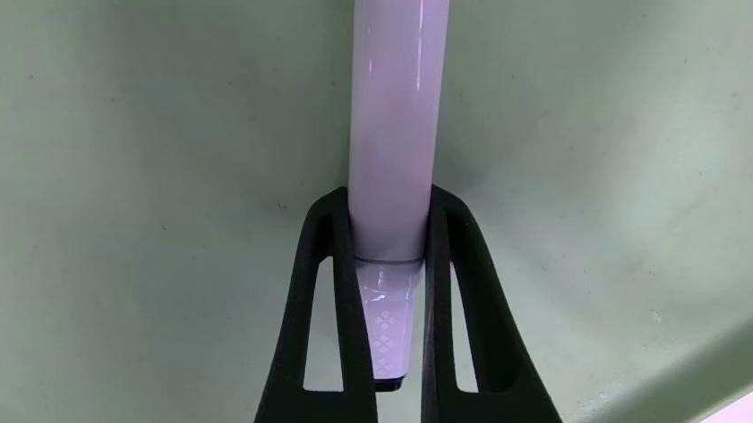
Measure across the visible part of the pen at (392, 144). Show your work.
True size ≈ 1.5 cm
Edge pixels: (350, 141), (434, 147)
Size in pixels = √((434 - 350)² + (147 - 141)²) = 84 px
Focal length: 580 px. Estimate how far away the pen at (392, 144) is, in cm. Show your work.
Depth = focal length × true size / size in pixels = 580 × 1.5 / 84 = 10.4 cm
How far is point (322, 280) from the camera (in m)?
0.13
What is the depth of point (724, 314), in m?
0.14
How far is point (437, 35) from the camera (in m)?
0.09
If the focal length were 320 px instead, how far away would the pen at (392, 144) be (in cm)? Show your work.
Depth = focal length × true size / size in pixels = 320 × 1.5 / 84 = 5.7 cm
